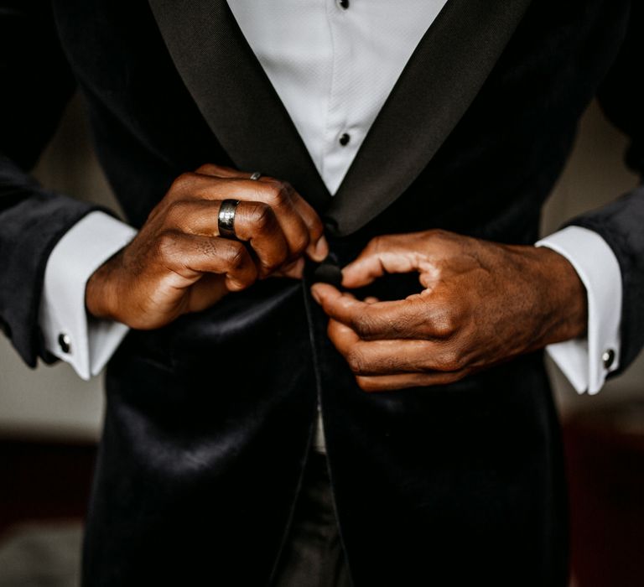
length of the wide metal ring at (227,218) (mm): 19
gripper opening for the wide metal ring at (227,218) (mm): 8
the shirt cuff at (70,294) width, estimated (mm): 56
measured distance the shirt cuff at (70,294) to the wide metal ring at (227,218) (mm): 150
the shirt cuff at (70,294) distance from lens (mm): 604
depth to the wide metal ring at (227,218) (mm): 503
